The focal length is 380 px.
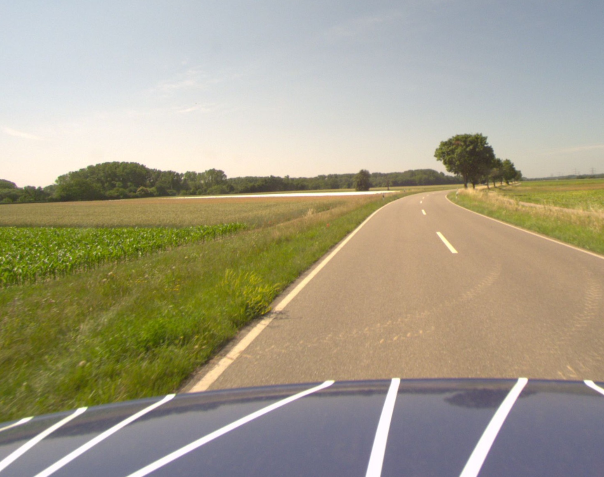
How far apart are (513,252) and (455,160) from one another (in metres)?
60.7

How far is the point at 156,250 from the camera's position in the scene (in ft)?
53.2

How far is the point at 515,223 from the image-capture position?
13139mm

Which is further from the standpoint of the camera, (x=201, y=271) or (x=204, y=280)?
(x=201, y=271)

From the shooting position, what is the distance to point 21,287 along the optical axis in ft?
37.6

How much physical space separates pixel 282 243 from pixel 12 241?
21.7 meters

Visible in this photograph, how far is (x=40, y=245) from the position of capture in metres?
21.7

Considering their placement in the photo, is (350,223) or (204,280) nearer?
(204,280)

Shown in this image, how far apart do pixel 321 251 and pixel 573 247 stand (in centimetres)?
633

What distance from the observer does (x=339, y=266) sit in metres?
8.29

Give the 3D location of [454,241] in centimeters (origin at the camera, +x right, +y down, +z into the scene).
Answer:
(455, 14, 1053)

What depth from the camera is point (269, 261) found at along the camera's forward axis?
8.94 m

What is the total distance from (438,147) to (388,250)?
57210mm

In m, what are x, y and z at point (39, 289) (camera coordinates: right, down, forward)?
(-6.29, 1.16, 11.66)

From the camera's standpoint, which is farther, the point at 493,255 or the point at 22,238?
the point at 22,238

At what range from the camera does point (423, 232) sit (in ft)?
42.6

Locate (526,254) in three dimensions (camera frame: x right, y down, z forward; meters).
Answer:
(5.26, 0.46, 7.98)

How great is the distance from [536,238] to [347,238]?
19.8 ft

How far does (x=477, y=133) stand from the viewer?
191 feet

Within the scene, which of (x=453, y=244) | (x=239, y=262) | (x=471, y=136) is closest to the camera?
(x=239, y=262)

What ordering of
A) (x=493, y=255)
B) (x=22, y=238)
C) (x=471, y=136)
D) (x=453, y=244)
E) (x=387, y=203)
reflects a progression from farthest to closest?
(x=471, y=136) → (x=387, y=203) → (x=22, y=238) → (x=453, y=244) → (x=493, y=255)

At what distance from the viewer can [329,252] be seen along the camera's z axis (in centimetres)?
980

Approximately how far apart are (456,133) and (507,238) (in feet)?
182
